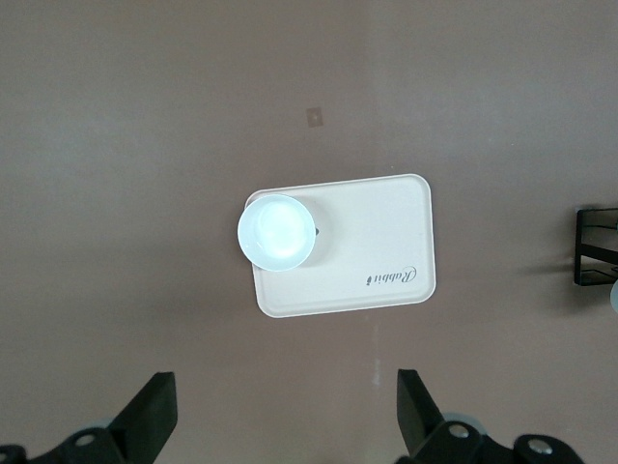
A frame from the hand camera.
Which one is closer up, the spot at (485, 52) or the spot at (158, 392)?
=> spot at (158, 392)
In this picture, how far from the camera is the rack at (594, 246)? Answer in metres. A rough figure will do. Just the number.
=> 0.60
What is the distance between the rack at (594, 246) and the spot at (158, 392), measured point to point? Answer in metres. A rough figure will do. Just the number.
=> 0.69
